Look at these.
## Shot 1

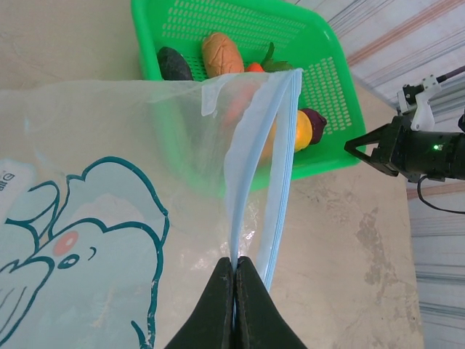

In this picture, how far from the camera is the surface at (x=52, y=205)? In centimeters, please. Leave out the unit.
26.4
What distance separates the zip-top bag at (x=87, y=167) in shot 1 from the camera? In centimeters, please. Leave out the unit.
27.8
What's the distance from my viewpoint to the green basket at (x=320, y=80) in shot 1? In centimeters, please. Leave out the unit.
50.8
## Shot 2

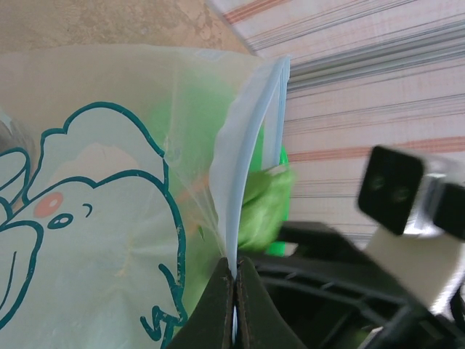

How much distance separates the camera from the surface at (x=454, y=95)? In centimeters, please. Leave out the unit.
66.6
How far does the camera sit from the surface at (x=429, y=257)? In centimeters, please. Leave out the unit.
14.1
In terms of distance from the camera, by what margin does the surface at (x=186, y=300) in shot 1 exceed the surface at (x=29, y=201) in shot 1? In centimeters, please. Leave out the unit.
4.4
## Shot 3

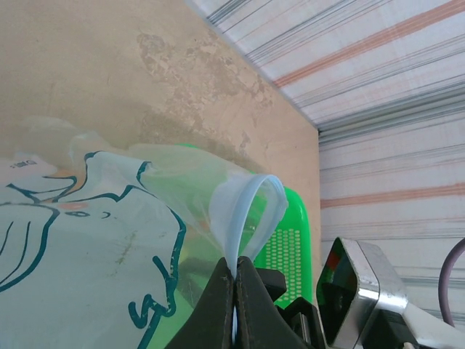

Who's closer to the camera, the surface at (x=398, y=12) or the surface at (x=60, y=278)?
surface at (x=60, y=278)
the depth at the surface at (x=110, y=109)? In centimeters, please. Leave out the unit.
38.4
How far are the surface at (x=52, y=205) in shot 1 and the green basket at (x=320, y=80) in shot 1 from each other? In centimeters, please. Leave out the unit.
45.5
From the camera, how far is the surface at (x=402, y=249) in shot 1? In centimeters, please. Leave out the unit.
67.2
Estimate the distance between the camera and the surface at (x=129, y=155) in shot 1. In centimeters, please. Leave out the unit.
29.7
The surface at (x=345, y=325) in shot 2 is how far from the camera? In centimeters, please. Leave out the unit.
12.1
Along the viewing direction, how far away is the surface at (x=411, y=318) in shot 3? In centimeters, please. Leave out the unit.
11.8
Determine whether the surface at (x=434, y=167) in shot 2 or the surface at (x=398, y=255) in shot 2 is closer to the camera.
surface at (x=434, y=167) in shot 2
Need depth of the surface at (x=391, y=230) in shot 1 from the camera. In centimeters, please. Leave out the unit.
65.7
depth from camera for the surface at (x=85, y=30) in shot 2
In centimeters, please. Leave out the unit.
34.3
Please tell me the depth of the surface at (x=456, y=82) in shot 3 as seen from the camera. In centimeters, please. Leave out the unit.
74.1
